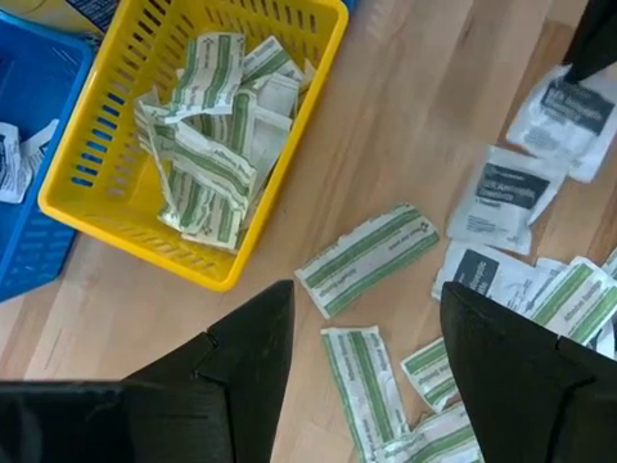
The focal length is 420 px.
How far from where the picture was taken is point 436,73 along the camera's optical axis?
0.246 meters

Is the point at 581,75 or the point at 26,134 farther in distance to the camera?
the point at 26,134

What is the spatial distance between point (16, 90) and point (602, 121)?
1.203ft

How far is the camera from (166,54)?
252 mm

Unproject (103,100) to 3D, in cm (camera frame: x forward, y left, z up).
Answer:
(22.7, 10.8, 6.9)

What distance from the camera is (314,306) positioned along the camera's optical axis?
0.250 metres

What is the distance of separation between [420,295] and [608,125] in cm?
14.5

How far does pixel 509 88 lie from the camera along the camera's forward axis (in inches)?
9.40

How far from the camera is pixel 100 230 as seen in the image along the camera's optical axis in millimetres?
213

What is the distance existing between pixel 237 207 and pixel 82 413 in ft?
0.628

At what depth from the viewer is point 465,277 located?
23.4 cm

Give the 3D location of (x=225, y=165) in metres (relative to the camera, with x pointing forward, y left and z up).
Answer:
(0.215, 0.042, 0.034)

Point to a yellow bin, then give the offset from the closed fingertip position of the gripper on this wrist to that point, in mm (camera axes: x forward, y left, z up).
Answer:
(205, 142), offset (102, 68, 64)

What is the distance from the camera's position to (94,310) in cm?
27.3

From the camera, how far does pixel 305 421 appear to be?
247 millimetres

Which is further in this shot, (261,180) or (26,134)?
(26,134)

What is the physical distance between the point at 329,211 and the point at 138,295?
0.132 meters

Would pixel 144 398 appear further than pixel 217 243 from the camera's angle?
No
